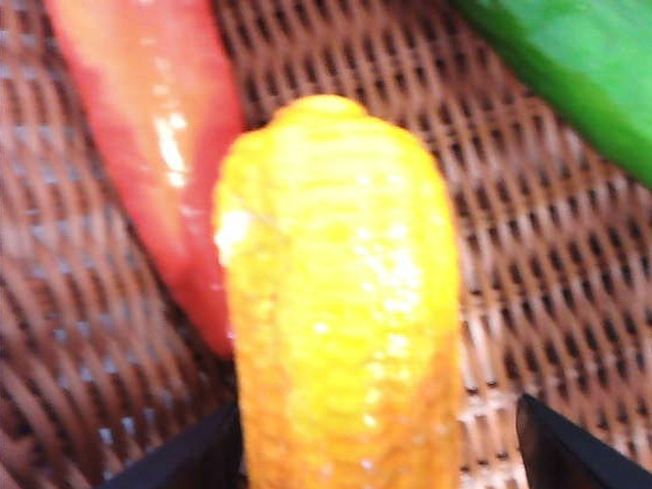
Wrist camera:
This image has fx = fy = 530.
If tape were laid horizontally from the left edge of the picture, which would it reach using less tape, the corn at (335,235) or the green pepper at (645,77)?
The corn

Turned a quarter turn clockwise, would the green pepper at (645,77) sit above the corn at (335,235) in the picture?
No

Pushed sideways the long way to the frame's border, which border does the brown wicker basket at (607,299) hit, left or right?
Left

